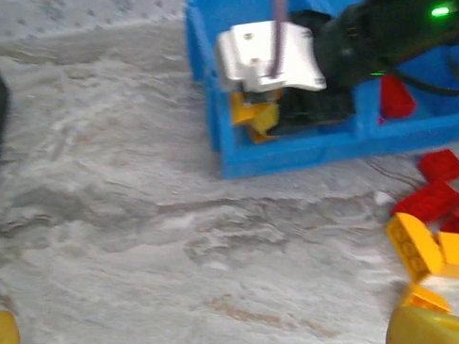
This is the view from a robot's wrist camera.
Suppose the arm on whichever side of the frame is closer handles the blue tray at (442, 120). Is that the right-side arm?

Yes.

Would a gripper nudging the blue tray at (442, 120) straight to the image's closest side edge push it right or left?

Right.

